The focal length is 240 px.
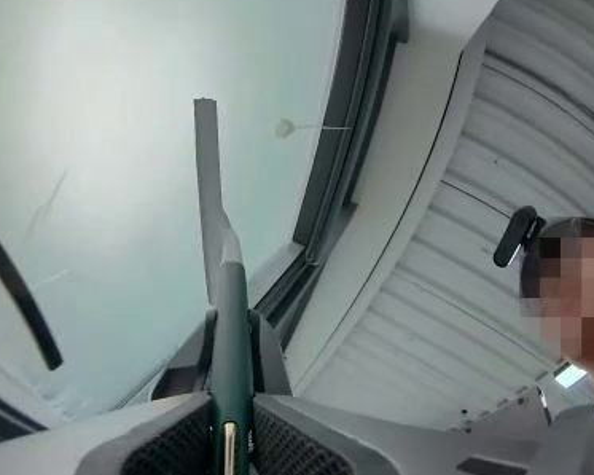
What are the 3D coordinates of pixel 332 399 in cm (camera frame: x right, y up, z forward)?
(52.7, -194.3, 261.3)

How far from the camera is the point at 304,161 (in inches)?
25.54

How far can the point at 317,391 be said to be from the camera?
8.732ft

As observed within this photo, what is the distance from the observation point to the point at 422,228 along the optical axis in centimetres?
161.9

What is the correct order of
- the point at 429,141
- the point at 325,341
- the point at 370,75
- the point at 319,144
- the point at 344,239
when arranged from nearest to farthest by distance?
the point at 370,75 → the point at 319,144 → the point at 429,141 → the point at 344,239 → the point at 325,341

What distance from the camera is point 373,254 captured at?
5.164 ft

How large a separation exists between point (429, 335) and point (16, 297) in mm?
2321

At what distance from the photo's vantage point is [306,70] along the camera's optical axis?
0.462 meters

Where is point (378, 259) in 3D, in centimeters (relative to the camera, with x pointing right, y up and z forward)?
(52.4, -12.9, 157.7)

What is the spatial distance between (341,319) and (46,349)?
6.454 feet

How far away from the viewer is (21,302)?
78mm

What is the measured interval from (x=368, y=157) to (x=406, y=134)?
0.229 meters

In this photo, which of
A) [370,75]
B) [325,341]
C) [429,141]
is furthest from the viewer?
[325,341]

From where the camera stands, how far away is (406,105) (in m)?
1.169

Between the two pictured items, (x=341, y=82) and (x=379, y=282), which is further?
(x=379, y=282)

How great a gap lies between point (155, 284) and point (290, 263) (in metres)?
0.472

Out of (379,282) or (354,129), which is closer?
(354,129)

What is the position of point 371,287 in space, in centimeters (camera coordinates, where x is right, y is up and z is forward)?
(54.8, -34.8, 174.8)

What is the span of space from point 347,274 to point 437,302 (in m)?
0.747

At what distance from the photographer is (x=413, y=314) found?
186.1cm

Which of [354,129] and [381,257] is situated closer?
[354,129]

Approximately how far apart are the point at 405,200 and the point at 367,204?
0.214 meters

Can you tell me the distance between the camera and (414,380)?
2.066 meters
